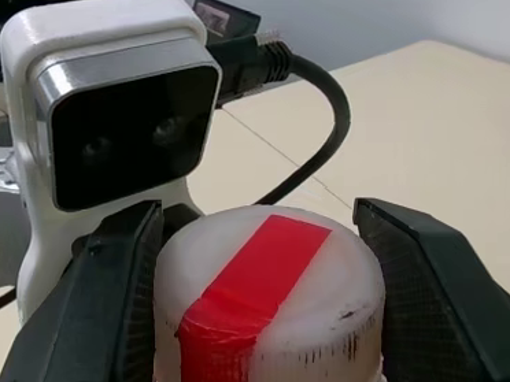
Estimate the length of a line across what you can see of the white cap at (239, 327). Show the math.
Physical size ≈ 3.4 cm
Edges: (156, 327), (380, 327)
Size in the image = 380 - 156 = 224 px
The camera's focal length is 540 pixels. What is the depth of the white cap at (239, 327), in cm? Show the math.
Distance = focal length * physical size / size in the image = 540 * 3.4 / 224 = 8.2 cm
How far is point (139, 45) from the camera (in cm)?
12.1
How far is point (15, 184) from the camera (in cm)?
20.2
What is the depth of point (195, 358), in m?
0.077
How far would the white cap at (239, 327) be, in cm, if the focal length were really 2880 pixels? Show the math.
Distance = focal length * physical size / size in the image = 2880 * 3.4 / 224 = 43.7 cm
